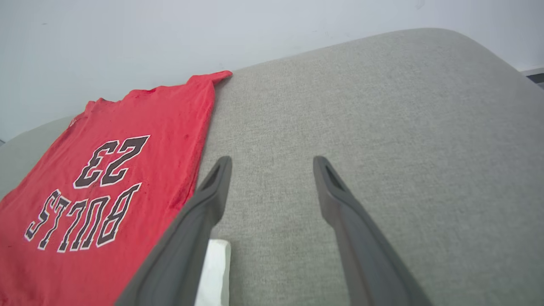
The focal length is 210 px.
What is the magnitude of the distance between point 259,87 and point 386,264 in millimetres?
296

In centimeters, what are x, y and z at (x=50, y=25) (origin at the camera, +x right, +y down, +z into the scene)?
(-52.4, -29.7, 45.6)

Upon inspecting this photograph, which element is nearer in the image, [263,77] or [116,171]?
[116,171]

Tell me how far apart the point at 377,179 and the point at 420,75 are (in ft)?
0.561

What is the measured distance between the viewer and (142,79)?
0.572m

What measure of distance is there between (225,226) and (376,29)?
1.800 ft

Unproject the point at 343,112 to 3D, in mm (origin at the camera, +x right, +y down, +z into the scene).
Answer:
(86, -45, 246)

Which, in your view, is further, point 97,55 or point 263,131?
point 97,55

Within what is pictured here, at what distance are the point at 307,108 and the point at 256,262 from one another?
0.182 meters

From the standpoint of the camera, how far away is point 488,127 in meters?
0.195

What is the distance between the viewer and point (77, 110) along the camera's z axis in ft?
2.102

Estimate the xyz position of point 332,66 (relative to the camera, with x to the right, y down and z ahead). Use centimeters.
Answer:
(9.5, -12.9, 31.5)

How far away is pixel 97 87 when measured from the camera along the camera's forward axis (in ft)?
1.920

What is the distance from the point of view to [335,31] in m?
0.489

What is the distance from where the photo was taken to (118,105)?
1.339 ft

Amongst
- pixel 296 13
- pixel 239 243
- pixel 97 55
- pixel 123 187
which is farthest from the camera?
pixel 97 55

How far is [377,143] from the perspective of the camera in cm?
21.0

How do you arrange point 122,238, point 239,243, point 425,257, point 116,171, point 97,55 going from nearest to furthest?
point 425,257 → point 239,243 → point 122,238 → point 116,171 → point 97,55

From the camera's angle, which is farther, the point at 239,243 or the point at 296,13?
the point at 296,13

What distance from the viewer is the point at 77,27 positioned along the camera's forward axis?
466 millimetres

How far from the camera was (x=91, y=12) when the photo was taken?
444mm

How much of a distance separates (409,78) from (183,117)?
1.031 feet

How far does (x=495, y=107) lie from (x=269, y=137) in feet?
0.806
